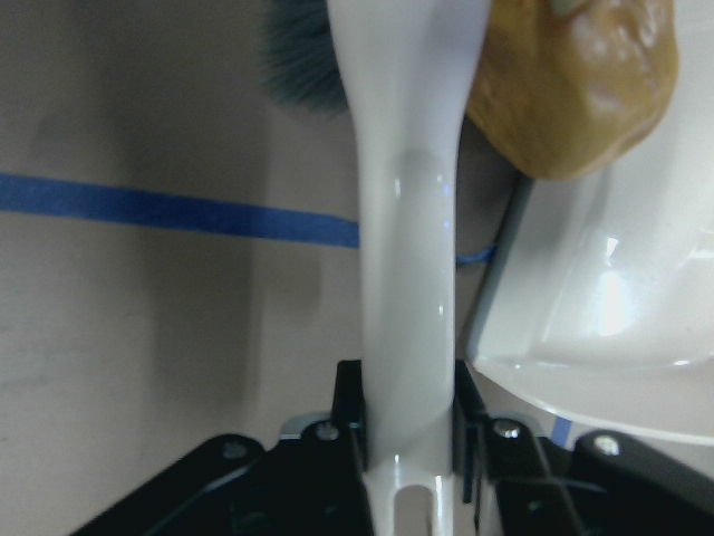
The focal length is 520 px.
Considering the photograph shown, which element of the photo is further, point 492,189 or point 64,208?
point 492,189

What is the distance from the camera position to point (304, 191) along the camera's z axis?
163 millimetres

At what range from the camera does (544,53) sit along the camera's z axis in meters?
0.136

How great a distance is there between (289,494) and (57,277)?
98 millimetres

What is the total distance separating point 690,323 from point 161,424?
224 millimetres

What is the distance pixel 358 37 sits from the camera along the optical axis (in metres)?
0.118

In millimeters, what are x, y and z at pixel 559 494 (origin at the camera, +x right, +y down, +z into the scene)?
(32, 37, 85)

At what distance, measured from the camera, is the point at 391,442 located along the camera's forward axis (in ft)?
0.432

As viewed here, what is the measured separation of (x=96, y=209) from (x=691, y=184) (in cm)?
22.2

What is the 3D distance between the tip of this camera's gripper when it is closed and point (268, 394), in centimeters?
4.8

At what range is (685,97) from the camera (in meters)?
0.203

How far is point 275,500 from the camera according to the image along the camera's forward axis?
9.0cm

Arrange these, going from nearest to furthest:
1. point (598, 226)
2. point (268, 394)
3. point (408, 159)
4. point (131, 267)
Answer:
point (408, 159)
point (131, 267)
point (268, 394)
point (598, 226)

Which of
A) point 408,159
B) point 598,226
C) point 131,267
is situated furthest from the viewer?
point 598,226

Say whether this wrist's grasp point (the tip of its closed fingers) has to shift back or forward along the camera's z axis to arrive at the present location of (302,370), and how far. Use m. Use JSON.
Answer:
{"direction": "forward", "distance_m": 0.019}

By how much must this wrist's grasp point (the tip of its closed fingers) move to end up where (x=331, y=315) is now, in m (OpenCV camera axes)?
(-0.023, -0.022, 0.018)

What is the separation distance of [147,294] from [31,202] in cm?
3.8

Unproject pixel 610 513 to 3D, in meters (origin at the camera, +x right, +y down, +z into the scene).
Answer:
(0.046, 0.047, 0.099)

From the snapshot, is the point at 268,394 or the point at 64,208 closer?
the point at 64,208

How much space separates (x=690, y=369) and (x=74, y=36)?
0.271 metres

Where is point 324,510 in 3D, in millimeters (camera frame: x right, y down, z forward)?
(-7, 38, 82)

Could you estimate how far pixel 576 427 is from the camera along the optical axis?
23.2 cm

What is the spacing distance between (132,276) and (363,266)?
0.228 ft

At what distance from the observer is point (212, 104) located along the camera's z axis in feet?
0.483

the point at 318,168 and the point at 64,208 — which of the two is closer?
the point at 64,208

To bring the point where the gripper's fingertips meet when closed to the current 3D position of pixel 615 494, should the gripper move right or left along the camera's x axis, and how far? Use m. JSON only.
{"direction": "right", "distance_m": 0.036}

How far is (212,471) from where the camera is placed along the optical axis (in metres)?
0.101
